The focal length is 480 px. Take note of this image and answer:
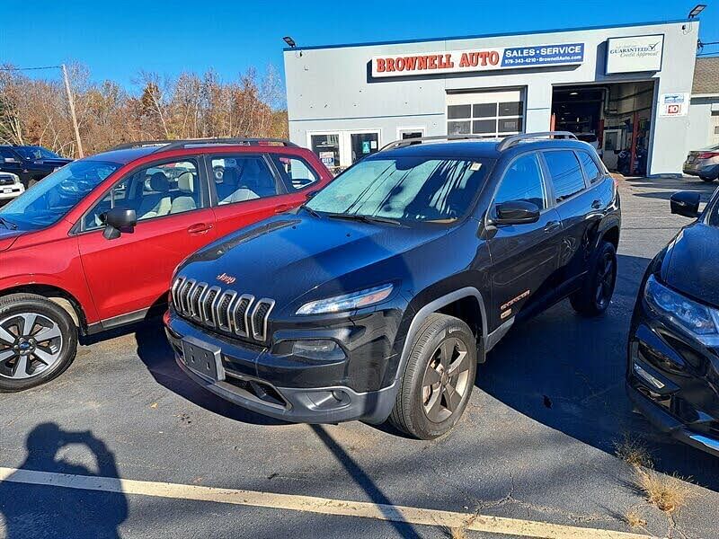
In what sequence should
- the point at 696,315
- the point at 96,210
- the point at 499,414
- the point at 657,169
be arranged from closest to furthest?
1. the point at 696,315
2. the point at 499,414
3. the point at 96,210
4. the point at 657,169

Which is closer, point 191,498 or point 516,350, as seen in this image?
point 191,498

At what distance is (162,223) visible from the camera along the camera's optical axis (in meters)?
4.23

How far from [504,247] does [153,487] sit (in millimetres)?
2577

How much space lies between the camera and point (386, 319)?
2.45 metres

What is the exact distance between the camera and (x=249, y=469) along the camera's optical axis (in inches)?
108

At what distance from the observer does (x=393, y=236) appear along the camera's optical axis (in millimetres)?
2975

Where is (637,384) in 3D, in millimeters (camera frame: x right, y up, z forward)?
(1462, -607, 2520)

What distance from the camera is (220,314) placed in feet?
8.68

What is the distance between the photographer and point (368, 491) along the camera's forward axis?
99.8 inches

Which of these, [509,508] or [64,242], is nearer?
[509,508]

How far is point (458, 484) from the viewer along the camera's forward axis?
2566 mm

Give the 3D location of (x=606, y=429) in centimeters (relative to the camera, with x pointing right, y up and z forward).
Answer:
(154, -100, 300)

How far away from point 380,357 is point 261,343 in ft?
2.05

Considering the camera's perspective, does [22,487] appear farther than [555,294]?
No

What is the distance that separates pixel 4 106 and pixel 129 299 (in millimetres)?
37729

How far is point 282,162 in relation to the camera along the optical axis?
5453mm

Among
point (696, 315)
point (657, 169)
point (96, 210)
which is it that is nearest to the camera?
point (696, 315)

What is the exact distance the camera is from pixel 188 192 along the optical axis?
4586 millimetres

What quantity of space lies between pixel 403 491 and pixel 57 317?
291 cm

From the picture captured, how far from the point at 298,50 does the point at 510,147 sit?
18.6 meters

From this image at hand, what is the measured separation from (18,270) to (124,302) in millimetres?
791

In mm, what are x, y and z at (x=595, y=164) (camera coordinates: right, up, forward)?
(2417, 1073, 4910)
